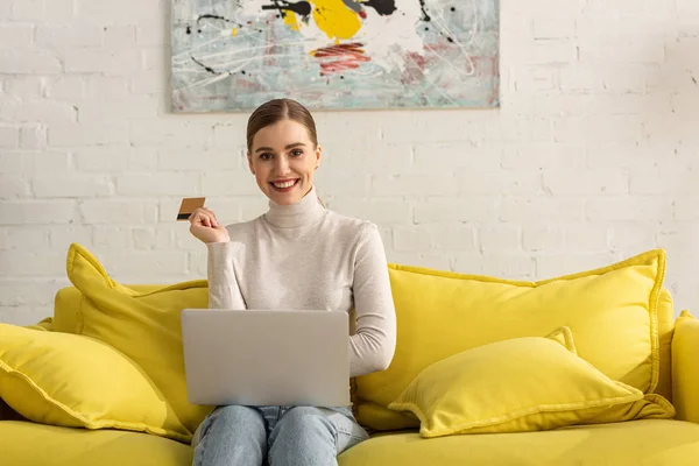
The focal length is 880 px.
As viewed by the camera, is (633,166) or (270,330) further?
(633,166)

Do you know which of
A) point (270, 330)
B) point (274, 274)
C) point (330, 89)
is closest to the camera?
point (270, 330)

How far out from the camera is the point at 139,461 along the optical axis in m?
1.77

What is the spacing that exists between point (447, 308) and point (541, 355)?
1.22 ft

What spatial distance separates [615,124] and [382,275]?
4.14 feet

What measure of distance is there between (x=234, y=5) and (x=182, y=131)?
463mm

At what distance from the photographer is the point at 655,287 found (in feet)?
7.44

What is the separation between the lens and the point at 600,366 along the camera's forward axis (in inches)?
84.4

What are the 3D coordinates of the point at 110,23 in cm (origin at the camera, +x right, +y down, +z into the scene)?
(-82, -72, 303)

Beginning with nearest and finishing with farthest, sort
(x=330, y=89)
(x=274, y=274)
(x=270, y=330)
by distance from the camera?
(x=270, y=330) < (x=274, y=274) < (x=330, y=89)

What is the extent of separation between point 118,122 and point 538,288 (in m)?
1.56

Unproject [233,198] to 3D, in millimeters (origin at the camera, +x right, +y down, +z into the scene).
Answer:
(-397, -118, 3020)

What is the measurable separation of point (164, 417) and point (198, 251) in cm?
105

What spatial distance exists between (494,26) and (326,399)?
1.65m

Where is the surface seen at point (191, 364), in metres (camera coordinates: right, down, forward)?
(-0.32, 0.27, 1.81)

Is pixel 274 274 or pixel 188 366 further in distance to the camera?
pixel 274 274

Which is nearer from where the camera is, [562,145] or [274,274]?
[274,274]

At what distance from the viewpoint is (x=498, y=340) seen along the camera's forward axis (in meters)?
2.21

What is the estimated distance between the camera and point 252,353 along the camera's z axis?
1771mm

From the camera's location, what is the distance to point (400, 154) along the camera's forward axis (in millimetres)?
3006

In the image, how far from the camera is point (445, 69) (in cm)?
298

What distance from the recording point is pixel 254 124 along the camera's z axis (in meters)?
2.25

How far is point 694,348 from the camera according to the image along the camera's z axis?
2092mm
